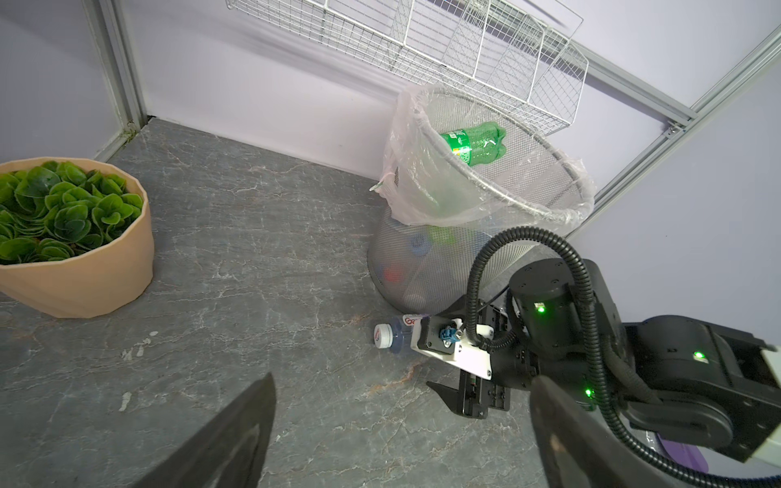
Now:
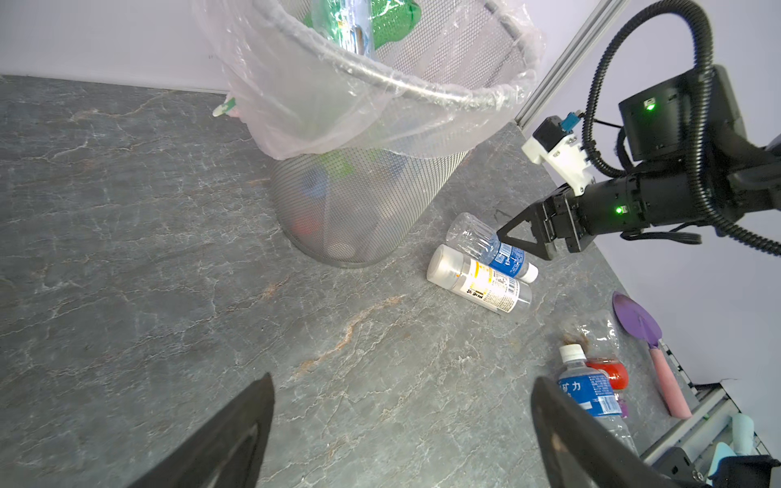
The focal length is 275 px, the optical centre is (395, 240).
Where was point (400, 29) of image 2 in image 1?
[489, 157]
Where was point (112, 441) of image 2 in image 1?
hidden
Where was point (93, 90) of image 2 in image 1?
[264, 154]
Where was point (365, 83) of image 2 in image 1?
[490, 195]
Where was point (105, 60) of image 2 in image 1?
[277, 137]
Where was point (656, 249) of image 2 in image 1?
hidden
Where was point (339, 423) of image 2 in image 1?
[396, 446]
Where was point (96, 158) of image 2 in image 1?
[259, 197]
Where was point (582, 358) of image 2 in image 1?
hidden
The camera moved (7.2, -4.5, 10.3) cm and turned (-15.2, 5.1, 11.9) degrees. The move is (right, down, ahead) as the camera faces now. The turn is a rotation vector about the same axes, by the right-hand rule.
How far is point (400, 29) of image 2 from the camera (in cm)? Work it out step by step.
Match in image 1: (489, 157)
Lens distortion: small, but non-square pixels can throw off triangulation
Depth by eye ≈ 31.8 cm
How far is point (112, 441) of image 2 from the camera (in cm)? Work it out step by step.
Match in image 1: hidden, so can't triangulate
Depth by eye ≈ 24.8 cm
